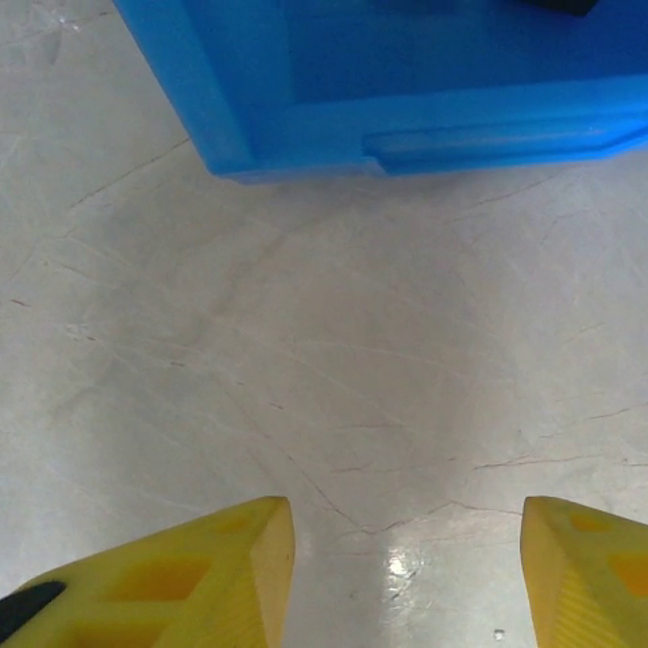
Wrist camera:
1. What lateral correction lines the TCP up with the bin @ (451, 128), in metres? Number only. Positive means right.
0.012
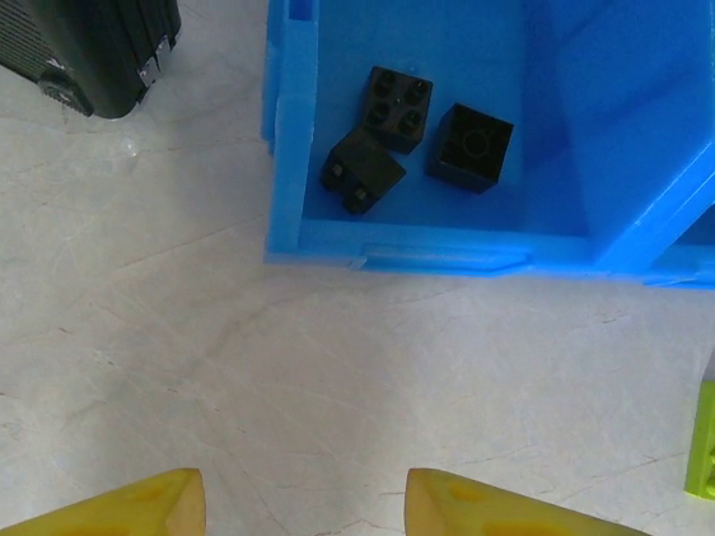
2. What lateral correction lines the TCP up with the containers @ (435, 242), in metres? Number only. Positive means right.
0.056
